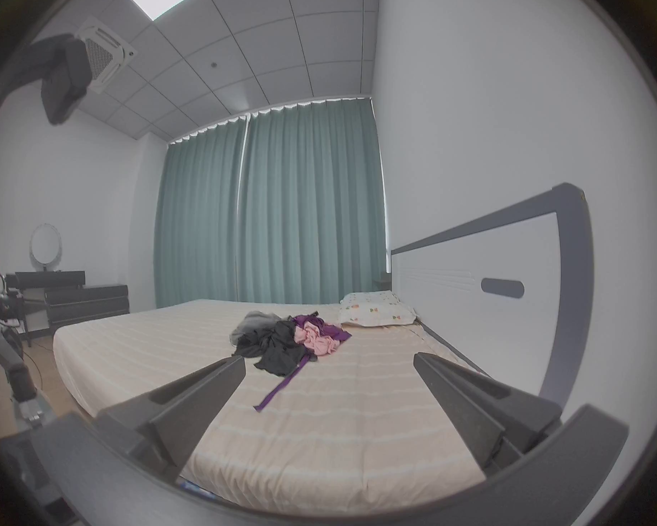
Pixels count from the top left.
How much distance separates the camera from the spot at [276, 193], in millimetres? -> 2031
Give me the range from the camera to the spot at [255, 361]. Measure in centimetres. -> 59.3
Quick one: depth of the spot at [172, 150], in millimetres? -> 2240
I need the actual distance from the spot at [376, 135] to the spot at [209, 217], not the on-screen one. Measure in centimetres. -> 231.8
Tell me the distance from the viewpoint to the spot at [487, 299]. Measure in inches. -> 15.8
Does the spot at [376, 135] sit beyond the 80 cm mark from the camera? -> Yes
